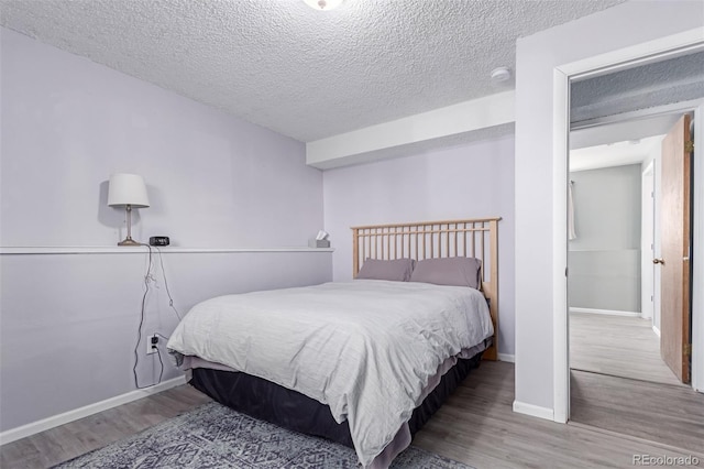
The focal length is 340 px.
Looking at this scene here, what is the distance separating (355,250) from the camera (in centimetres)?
410

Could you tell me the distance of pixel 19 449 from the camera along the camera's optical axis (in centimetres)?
179

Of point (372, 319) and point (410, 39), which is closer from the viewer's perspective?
point (372, 319)

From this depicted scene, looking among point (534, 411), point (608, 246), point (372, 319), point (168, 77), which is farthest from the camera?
point (608, 246)

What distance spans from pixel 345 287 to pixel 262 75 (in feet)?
5.87

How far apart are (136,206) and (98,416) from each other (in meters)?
1.36

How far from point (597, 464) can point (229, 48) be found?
119 inches

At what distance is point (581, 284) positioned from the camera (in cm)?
502

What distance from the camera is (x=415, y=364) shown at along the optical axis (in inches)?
63.2

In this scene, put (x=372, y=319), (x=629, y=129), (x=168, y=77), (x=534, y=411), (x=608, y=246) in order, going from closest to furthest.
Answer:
(x=372, y=319)
(x=534, y=411)
(x=168, y=77)
(x=629, y=129)
(x=608, y=246)

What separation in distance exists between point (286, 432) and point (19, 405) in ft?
4.94

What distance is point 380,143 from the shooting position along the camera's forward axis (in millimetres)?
3543

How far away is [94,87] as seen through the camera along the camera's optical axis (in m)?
2.34

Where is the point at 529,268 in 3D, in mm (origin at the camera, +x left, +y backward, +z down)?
(-1080, -2080, 204)

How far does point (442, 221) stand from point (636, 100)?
1.77 meters

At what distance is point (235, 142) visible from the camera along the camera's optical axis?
3.30 m

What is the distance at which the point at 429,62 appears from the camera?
7.86 feet

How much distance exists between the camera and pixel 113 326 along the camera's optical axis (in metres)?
2.33

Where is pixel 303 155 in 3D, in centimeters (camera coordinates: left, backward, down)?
(59, -411, -94)

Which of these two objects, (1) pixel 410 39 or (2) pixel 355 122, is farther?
(2) pixel 355 122

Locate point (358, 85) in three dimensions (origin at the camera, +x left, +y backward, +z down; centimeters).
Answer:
(-5, -272, -119)

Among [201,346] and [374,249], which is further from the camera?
[374,249]

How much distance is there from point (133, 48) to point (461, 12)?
6.69 ft
